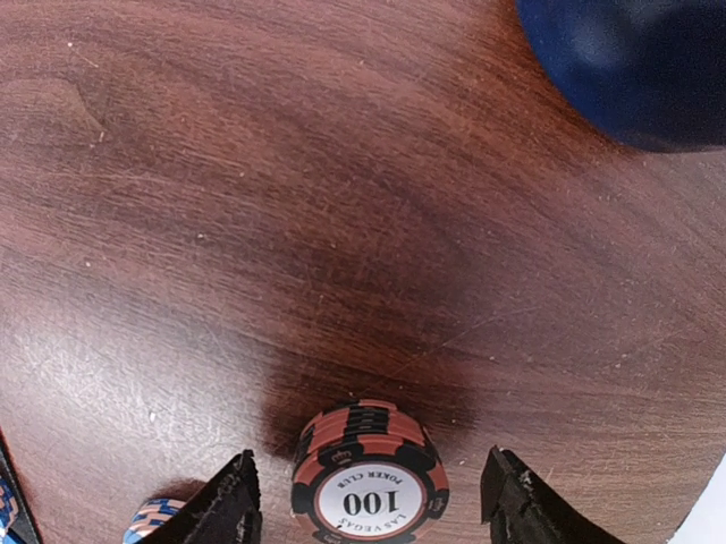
The spot at pixel column 335, row 262 sits 9 centimetres from the camera.
Along the camera's viewing axis, the spot at pixel column 427, row 270 is 10 centimetres out.
The spot at pixel column 398, row 196 appears at a camera distance of 9 centimetres.
In camera coordinates, the spot at pixel column 143, row 91 has a depth of 9 centimetres.
Along the camera's viewing axis, the spot at pixel column 220, row 239 is 9 centimetres out.
The estimated depth of the spot at pixel column 310, row 444 from the camera is 9 centimetres.
